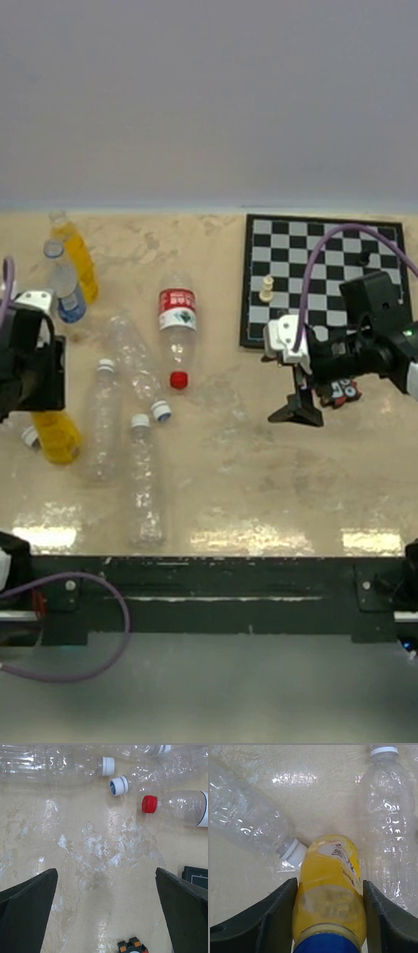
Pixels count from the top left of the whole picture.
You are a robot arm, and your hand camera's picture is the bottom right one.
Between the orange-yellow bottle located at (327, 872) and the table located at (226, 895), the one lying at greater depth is the table.
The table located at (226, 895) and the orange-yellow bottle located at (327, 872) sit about 238 millimeters from each other.
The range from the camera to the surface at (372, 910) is 92 millimeters.
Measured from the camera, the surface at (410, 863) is 261 millimeters away.
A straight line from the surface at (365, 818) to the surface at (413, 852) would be 74 millimeters long.
